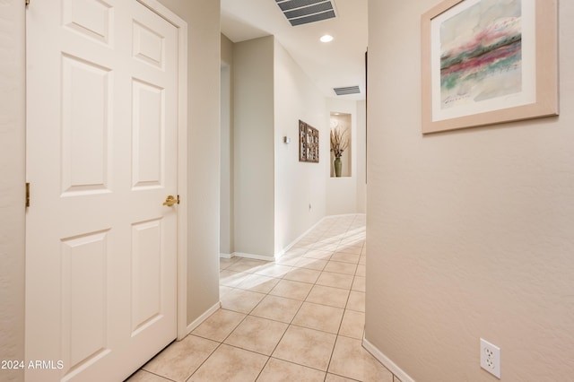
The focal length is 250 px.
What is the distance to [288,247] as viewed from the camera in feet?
12.9

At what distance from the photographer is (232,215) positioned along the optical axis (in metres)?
3.52

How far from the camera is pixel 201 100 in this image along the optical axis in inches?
76.7

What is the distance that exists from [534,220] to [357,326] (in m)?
1.44

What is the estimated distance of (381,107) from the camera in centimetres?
154

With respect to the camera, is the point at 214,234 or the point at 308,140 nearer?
the point at 214,234

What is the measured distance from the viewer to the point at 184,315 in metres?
1.78

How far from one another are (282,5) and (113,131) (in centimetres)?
226

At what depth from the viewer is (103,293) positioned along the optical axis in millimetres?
1287

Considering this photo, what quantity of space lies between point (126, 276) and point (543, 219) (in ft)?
6.12

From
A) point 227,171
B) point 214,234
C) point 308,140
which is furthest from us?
point 308,140

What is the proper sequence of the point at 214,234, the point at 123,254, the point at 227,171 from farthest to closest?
the point at 227,171
the point at 214,234
the point at 123,254

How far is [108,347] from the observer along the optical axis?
1.31m

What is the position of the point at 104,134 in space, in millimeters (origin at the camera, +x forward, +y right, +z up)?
(1279, -916, 286)

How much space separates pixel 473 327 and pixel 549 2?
1.19 meters

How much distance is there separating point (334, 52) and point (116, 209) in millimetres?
3672

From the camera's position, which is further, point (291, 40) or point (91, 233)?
point (291, 40)

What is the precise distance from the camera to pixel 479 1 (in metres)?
1.01

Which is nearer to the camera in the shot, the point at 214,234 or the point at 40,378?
the point at 40,378

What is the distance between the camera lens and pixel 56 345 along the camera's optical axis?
3.60 ft

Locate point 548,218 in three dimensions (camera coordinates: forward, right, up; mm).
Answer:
(839, 860, -90)

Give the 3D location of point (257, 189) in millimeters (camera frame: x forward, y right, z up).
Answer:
(3416, -391, 18)

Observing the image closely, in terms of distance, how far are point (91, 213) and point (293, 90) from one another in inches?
138
